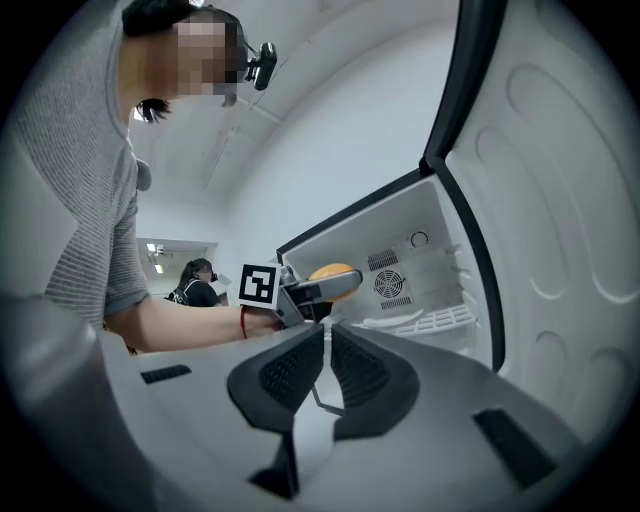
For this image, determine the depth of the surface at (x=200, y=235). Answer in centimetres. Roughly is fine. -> 195 cm.
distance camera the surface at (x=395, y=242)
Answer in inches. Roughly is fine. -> 16 in.
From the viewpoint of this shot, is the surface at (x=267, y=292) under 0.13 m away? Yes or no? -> No.
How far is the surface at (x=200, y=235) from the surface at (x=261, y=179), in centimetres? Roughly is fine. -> 133 cm.
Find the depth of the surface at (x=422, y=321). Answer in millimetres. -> 257 mm.
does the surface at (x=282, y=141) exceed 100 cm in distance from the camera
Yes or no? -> Yes.
